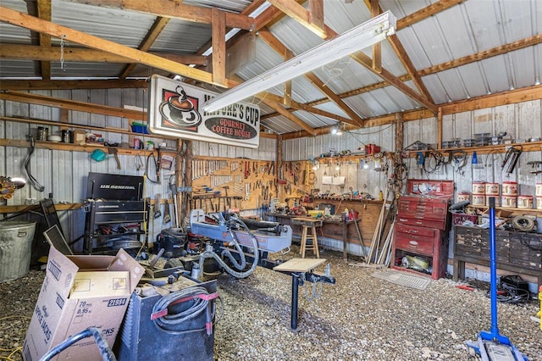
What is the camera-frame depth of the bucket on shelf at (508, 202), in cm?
446.9
